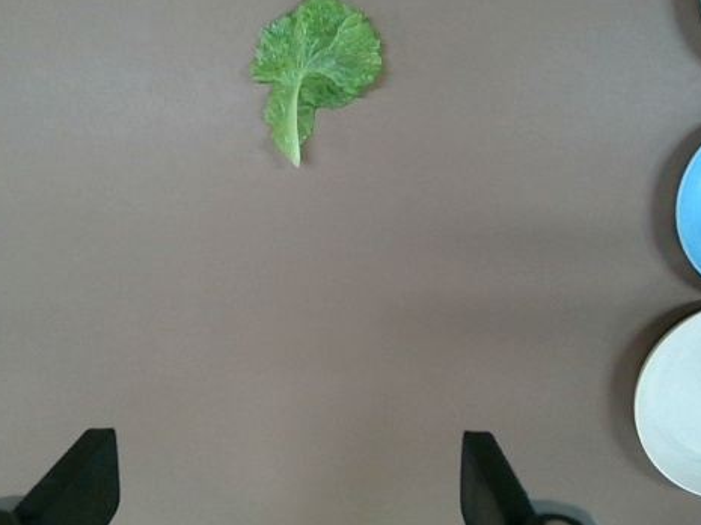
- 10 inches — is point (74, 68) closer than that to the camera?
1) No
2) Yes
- 1
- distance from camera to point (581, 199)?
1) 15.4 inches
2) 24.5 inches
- 2
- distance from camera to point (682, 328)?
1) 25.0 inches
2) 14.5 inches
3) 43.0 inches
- 1
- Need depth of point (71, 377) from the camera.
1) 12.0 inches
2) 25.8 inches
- 2
